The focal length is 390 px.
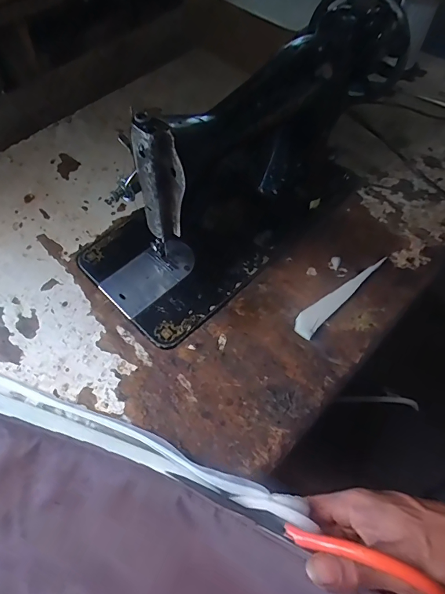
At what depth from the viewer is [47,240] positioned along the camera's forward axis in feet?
1.61

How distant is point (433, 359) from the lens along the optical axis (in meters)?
1.24

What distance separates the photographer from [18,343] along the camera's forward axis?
0.42 metres

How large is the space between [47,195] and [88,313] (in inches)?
8.14

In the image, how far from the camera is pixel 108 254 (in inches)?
18.98

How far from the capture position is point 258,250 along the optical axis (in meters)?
0.50

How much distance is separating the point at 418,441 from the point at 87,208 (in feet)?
3.71

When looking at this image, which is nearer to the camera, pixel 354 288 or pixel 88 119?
pixel 354 288

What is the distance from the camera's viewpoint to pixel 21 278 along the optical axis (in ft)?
1.51

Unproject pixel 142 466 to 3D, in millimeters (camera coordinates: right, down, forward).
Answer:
(-69, 144, 344)

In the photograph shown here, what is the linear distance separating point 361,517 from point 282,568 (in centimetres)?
7.0

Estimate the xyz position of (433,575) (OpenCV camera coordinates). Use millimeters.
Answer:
(134, 178, 277)

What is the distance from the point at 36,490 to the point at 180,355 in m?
0.17

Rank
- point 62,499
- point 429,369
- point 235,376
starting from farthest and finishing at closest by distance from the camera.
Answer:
1. point 429,369
2. point 235,376
3. point 62,499

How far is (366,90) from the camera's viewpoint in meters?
0.51

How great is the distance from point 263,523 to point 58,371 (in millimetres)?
241

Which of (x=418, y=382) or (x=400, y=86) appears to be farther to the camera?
(x=418, y=382)

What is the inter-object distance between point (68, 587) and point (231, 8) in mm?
777

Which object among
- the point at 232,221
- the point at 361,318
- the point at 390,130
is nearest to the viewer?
the point at 361,318

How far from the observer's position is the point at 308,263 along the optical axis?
1.612 ft

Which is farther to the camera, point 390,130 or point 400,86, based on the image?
point 400,86

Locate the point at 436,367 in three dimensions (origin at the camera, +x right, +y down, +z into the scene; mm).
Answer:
(630, 205, 1232)

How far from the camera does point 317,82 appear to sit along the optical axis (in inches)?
15.58
